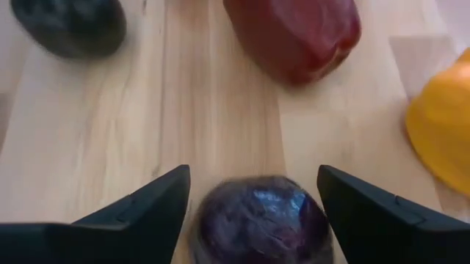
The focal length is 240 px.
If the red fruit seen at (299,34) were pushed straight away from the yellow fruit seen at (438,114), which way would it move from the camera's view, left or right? left
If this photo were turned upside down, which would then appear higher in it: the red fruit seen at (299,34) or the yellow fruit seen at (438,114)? the yellow fruit
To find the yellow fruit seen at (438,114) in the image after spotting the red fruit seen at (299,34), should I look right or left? right
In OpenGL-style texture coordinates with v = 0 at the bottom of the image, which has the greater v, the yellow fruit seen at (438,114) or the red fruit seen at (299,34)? the red fruit
